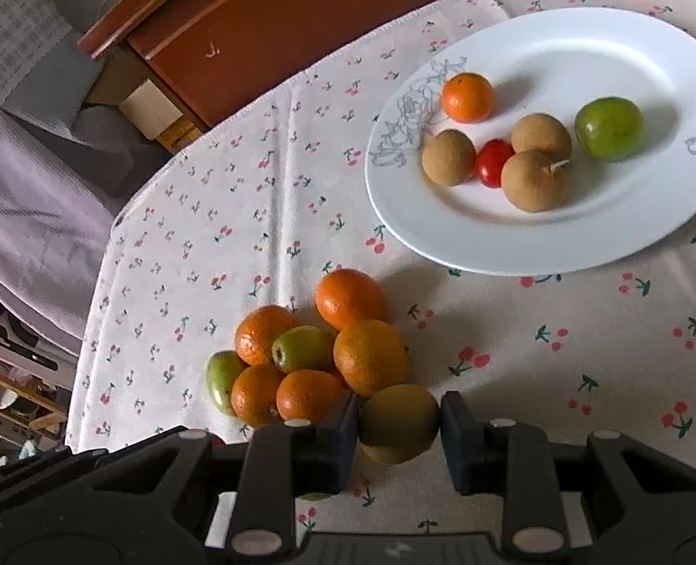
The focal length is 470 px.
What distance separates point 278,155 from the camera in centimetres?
36.0

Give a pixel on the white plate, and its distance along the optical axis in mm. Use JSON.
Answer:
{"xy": [627, 45], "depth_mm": 218}

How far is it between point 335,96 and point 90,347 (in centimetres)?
29.8

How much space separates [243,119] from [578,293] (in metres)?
0.350

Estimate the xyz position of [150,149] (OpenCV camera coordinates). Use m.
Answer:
(-0.285, -0.188, 0.627)

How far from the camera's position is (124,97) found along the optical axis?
1.946 feet

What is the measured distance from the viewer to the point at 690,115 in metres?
0.174

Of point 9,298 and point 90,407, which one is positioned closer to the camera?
point 90,407

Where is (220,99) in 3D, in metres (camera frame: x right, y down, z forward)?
(-0.127, -0.178, 0.434)

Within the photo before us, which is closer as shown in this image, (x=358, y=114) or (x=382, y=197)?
(x=382, y=197)

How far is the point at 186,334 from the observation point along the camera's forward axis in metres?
0.309

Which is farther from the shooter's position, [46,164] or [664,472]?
[46,164]

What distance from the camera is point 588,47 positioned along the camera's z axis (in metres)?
0.238

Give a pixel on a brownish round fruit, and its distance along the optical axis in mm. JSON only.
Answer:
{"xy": [399, 424], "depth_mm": 134}

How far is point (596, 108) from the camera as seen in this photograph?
0.590 ft

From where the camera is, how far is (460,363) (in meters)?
0.192

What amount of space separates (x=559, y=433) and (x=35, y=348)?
93.6cm

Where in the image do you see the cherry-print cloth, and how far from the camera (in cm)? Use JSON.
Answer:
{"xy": [627, 345], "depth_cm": 15.4}

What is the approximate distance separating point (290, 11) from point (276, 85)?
0.078 m

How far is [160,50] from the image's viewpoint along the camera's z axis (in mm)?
384
